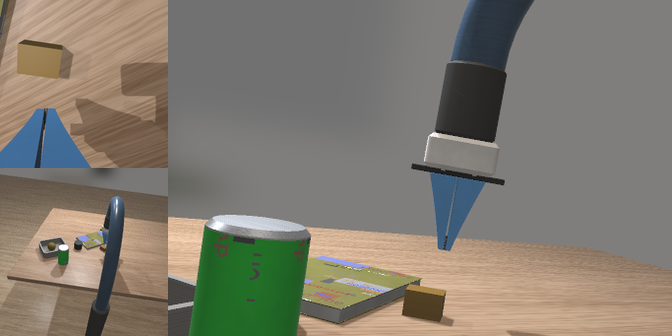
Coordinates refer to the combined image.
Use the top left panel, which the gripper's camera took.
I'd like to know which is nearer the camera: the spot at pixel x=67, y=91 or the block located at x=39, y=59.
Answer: block located at x=39, y=59
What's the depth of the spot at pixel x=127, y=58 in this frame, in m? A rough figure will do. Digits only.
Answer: 0.20
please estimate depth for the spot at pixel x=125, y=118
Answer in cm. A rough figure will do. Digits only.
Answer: 23
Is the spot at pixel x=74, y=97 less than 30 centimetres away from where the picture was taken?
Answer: Yes.
